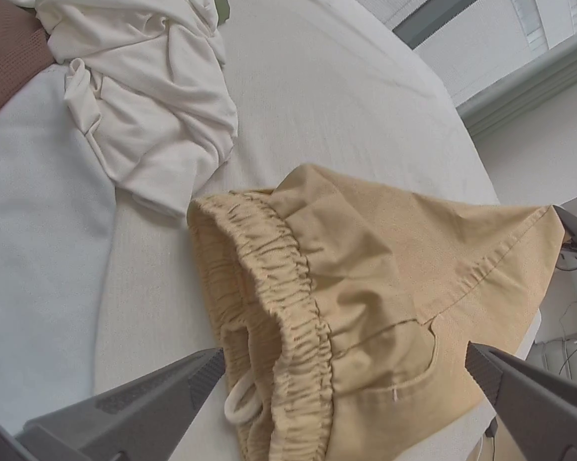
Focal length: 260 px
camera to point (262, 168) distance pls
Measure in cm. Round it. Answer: 23 centimetres
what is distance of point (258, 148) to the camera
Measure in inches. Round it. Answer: 9 inches
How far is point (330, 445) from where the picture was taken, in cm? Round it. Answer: 10 centimetres
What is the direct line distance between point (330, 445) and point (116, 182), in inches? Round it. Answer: 7 inches
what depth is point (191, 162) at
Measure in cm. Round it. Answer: 17 centimetres
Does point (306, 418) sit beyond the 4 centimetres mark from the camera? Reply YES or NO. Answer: YES
